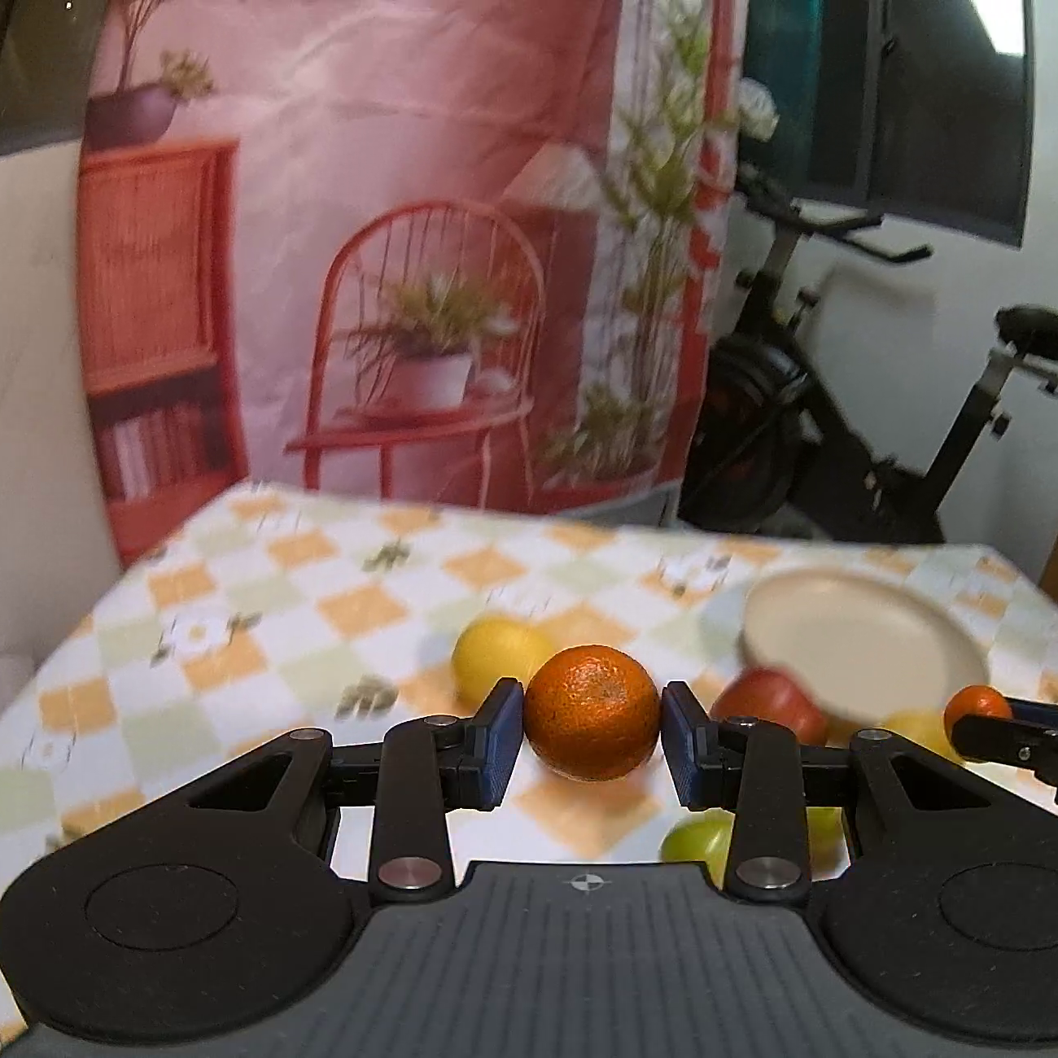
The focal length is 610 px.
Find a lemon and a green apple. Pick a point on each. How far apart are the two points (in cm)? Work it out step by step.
Lemon: pixel (496, 655), depth ≈ 32.2 cm
Green apple: pixel (698, 839), depth ≈ 23.0 cm
Gap across the image ≈ 11.4 cm
Depth gap = 32.2 − 23.0 = 9.2 cm
Distance = √(gap across the image² + depth gap²) = √(11.4² + 9.2²) = 14.6 cm
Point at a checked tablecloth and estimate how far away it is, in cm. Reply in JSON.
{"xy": [218, 652], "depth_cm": 34.8}
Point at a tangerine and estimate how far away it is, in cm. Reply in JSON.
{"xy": [591, 713], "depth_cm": 14.3}
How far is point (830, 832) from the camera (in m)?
0.242
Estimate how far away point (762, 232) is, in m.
1.345
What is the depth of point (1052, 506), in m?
1.180
